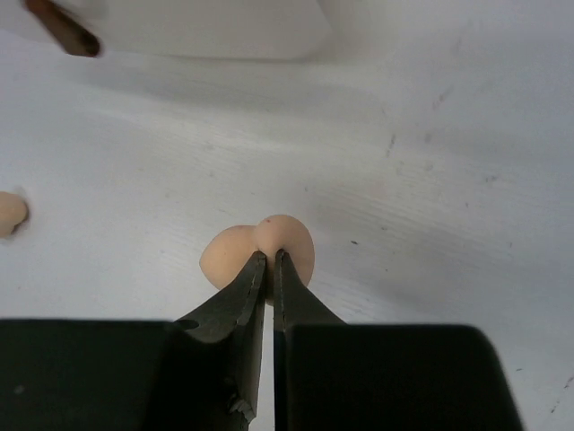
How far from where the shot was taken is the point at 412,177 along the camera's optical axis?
228 millimetres

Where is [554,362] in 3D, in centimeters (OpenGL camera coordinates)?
(15.1, -8.0, -19.6)

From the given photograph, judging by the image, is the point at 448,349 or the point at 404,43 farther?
the point at 404,43

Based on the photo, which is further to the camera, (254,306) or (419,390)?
(254,306)

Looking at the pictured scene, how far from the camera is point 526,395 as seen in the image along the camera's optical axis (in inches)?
7.88

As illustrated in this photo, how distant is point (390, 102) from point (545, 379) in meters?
0.190

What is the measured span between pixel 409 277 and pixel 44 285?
356 millimetres

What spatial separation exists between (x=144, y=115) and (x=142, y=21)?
0.153m

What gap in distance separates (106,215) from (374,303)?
0.255 meters

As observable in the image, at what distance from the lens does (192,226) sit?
29.2cm

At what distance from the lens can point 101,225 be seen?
33.1cm

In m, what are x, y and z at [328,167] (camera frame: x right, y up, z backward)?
(0.029, 0.038, -0.250)

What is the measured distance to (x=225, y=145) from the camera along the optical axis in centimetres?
28.2

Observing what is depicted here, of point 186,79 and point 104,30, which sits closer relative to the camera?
point 104,30

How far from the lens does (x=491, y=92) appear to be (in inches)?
8.37

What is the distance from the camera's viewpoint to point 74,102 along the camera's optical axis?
0.351m

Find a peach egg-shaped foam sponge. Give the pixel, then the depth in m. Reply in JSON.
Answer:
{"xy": [289, 235], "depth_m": 0.152}

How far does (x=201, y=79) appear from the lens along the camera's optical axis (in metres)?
0.294
